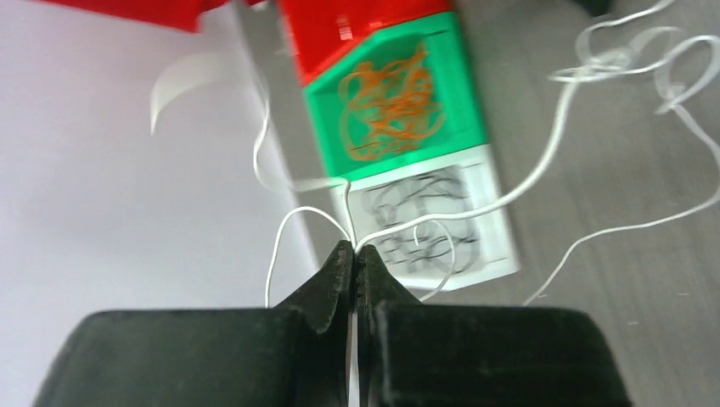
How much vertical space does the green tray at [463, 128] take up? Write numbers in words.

Eight centimetres

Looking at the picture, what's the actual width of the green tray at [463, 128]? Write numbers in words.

Twelve centimetres

